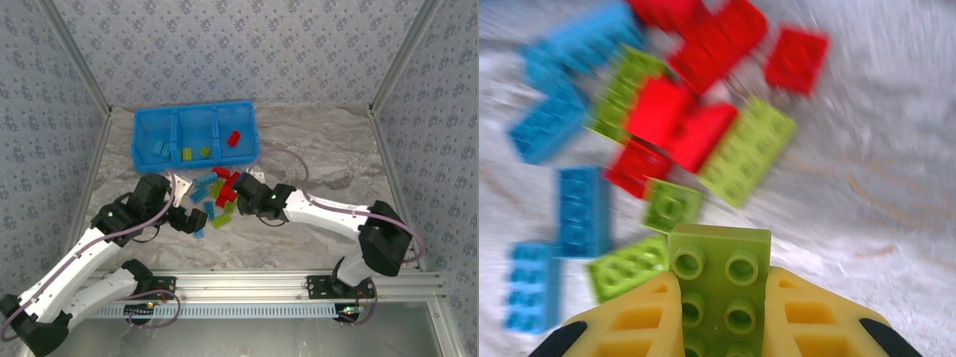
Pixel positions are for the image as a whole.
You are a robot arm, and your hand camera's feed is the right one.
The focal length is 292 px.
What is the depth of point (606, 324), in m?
0.063
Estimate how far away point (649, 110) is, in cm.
18.4
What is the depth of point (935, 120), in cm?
17.2
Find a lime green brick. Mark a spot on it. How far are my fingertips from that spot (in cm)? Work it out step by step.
Where the fingertips would meet: at (721, 288), depth ≈ 9.3 cm
Lime green brick: at (721, 287), depth ≈ 8.8 cm
Forward = object depth - fingertip depth = 8.8 - 9.3 = -0.5 cm
Right of the fingertips ≈ 0.0 cm
Down from the fingertips ≈ -0.3 cm
Total distance = √(forward² + right² + down²) = √((-0.5)² + 0.0² + (-0.3)²) = 0.6 cm
